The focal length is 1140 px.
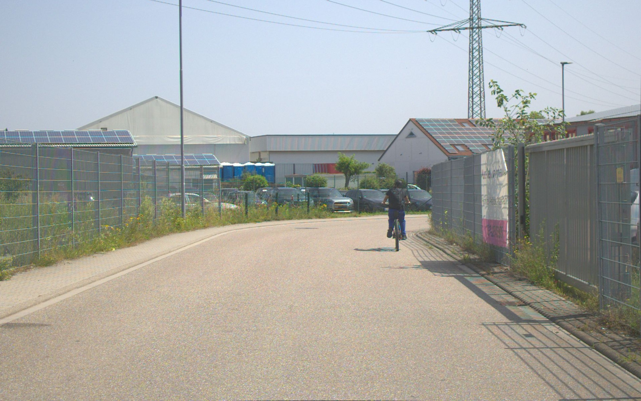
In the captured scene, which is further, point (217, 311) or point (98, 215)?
point (98, 215)

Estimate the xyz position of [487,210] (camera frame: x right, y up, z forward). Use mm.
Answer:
(3479, -294, 23533)

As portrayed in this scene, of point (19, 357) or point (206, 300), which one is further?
point (206, 300)

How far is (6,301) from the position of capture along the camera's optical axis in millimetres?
13801

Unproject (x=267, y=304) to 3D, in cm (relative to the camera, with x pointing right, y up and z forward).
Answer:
(-62, -131, 1391)

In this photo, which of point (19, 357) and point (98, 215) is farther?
point (98, 215)

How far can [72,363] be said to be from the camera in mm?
9382

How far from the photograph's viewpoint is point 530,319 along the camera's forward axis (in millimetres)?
12699

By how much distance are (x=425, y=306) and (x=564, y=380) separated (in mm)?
4988

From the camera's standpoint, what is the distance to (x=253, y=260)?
21.8m

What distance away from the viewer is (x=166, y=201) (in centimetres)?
3199

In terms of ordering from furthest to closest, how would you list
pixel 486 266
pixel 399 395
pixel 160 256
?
pixel 160 256
pixel 486 266
pixel 399 395

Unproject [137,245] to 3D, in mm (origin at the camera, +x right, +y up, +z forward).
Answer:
(-4045, -1090, 25526)

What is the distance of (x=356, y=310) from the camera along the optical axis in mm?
13462

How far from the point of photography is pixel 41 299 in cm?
1400

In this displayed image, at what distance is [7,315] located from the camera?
1223cm

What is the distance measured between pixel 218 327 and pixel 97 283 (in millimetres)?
5189

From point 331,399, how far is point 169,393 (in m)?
1.19

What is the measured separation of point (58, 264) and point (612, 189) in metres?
10.4

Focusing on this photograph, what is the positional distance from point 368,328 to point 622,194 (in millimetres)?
3176

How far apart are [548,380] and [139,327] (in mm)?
4604

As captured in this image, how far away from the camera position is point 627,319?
11.6 meters

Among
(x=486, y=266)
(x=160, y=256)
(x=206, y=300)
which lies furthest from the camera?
(x=160, y=256)
